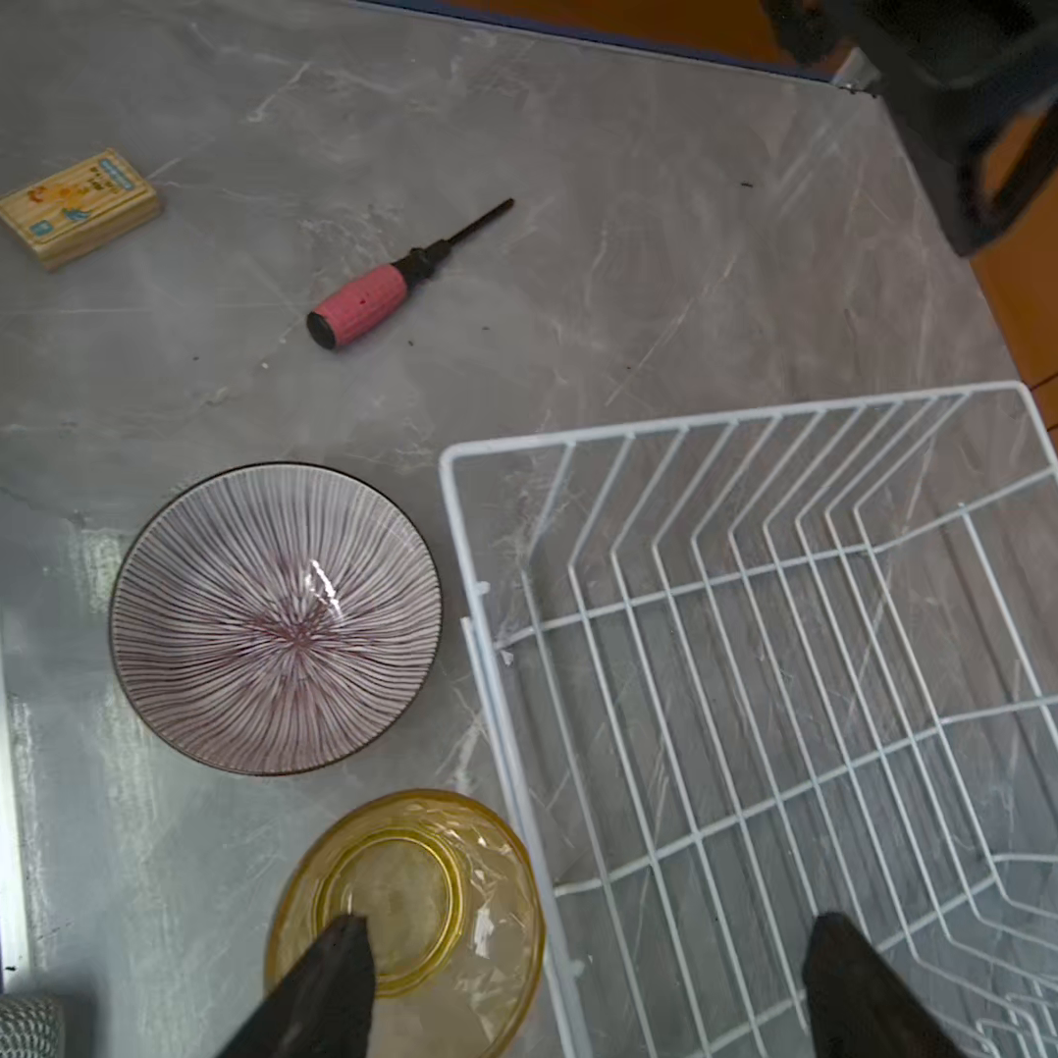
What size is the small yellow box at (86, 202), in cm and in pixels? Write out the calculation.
Actual size: about 5.9 cm
Edge pixels: (20, 237), (139, 175)
Size in pixels = sqrt((139 - 20)^2 + (237 - 175)^2) = 134 px
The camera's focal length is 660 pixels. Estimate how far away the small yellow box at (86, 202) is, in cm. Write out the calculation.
Distance from the camera = focal length * actual size / size in pixels = 660 * 5.9 / 134 = 29.1 cm
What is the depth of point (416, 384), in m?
0.358
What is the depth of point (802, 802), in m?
0.371
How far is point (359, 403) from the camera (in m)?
0.344
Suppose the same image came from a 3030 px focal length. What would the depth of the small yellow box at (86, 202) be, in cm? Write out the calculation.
Distance from the camera = focal length * actual size / size in pixels = 3030 * 5.9 / 134 = 133.4 cm
